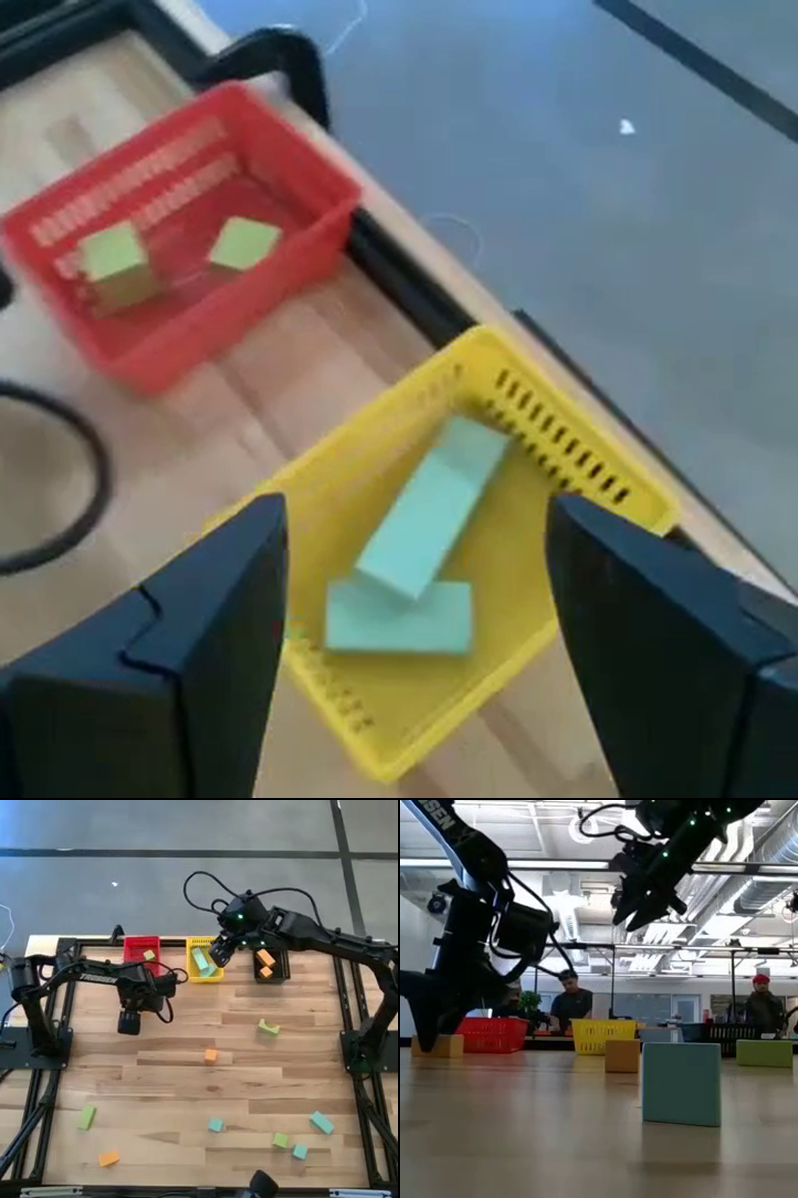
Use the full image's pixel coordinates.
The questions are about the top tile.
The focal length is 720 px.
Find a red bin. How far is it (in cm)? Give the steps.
Pixel: (178, 233)
Edge pixels: (125, 142), (254, 326)
Apparent size = √((254 − 125)² + (326 − 142)²) = 225 px
True size ≈ 11.5 cm
Depth = focal length × true size ÷ apparent size = 720 × 11.5 ÷ 225 = 36.8 cm
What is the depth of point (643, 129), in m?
1.542
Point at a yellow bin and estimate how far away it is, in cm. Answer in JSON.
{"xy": [466, 544], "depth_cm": 32.5}
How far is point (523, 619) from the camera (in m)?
0.310
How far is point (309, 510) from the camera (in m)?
0.315
